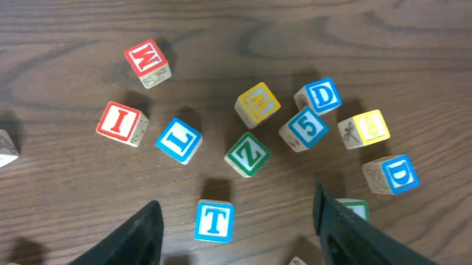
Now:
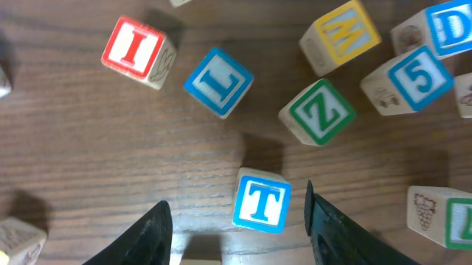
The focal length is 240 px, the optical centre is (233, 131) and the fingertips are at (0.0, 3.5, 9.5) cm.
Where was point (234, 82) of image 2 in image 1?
[189, 138]
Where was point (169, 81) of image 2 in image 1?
[144, 140]
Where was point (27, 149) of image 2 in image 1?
[29, 201]
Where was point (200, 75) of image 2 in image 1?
[166, 135]
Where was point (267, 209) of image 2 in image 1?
[218, 225]
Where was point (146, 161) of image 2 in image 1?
[128, 202]
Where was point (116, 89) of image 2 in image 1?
[104, 149]
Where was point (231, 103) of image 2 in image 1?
[189, 152]
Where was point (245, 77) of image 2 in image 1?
[197, 135]
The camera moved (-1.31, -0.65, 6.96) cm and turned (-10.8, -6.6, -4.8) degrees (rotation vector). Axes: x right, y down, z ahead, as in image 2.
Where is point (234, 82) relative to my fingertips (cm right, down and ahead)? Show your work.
In image 1: (189, 138)
Lens distortion: small
Corrected for the turn = (189, 138) rotated by (10.8, 6.6, 4.8) degrees = (218, 90)
Disparity in x = 218 - 234 = -16 px
Pixels from centre = 218 - 233 = -15 px
Depth = (focal length * move right - pixels from centre * move ahead) / disparity = (240 * (-1.31) - (-15) * 6.96) / (-16) = (-314.4 - (-104.4)) / (-16) = -210 / (-16) = 13.1 cm
Right of the camera = (x - centre x) * depth / focal length = (234 - 233) * 13.1 / 240 = 0.1 cm
Down from the camera = (y - centre y) * depth / focal length = (82 - 131) * 13.1 / 240 = -2.7 cm
From the fingertips = (right, down, depth) - fingertips = (0.1, -2.7, 13.1) - (0.0, 3.5, 9.5) = (0.1, -6.2, 3.6) cm
Is that point where the fingertips would close? no
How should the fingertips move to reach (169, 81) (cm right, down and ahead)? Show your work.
In image 1: (144, 140)
Lens distortion: small
Corrected for the turn = (144, 140) rotated by (10.8, 6.6, 4.8) degrees = (175, 89)
Disparity in y = 89 - 81 = 8 px, too small to triangulate
Depth ≈ 16.7 cm
Right of the camera = (x - centre x) * depth / focal length = (169 - 233) * 16.7 / 240 = -4.5 cm
Down from the camera = (y - centre y) * depth / focal length = (81 - 131) * 16.7 / 240 = -3.5 cm
From the fingertips = (right, down, depth) - fingertips = (-4.5, -3.5, 16.7) - (0.0, 3.5, 9.5) = (-4.5, -7.0, 7.2) cm
Is that point where the fingertips would close? no
